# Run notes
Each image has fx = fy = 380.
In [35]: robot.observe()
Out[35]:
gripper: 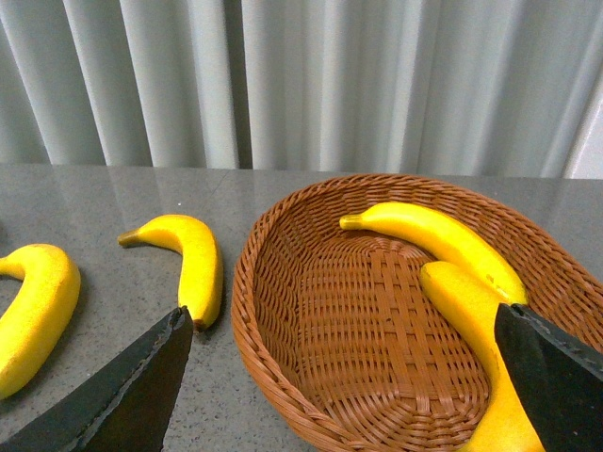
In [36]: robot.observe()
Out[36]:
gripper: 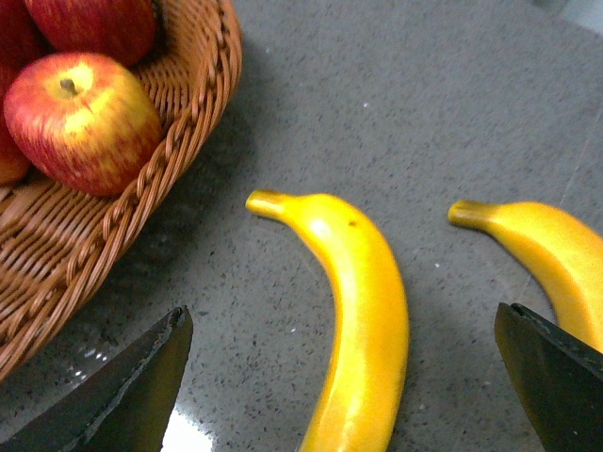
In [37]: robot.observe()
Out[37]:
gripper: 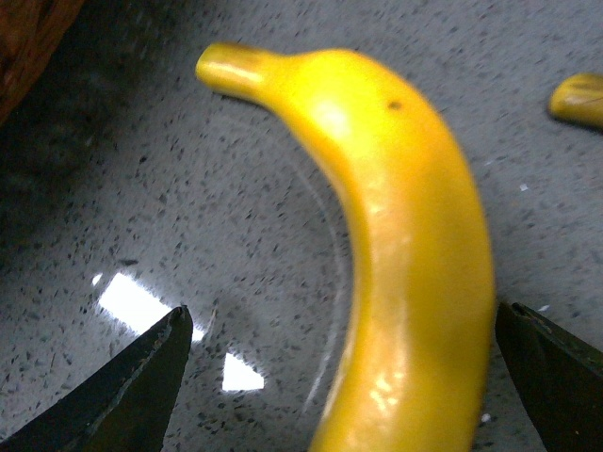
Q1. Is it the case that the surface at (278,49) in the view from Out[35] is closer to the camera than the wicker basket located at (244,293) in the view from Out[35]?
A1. Nope.

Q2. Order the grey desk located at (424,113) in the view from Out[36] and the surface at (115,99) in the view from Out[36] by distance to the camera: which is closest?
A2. surface at (115,99) in the view from Out[36]

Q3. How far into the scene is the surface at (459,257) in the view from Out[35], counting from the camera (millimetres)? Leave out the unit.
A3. 333

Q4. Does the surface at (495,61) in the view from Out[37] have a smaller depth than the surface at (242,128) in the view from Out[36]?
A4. Yep.

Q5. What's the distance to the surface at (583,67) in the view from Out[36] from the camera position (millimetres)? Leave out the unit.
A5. 313

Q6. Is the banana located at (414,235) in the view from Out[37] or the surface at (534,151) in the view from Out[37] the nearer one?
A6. banana located at (414,235) in the view from Out[37]

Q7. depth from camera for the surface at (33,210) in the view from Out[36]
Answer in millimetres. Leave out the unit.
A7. 222

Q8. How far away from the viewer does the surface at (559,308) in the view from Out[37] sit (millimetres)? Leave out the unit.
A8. 134

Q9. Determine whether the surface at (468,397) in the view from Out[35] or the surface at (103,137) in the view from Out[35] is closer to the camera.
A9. surface at (468,397) in the view from Out[35]

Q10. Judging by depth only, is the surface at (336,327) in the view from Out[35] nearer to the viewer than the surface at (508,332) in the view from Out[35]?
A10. Nope.

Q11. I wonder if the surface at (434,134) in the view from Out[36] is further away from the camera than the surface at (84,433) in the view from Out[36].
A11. Yep.

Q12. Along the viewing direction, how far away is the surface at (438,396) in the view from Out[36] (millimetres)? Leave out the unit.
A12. 205

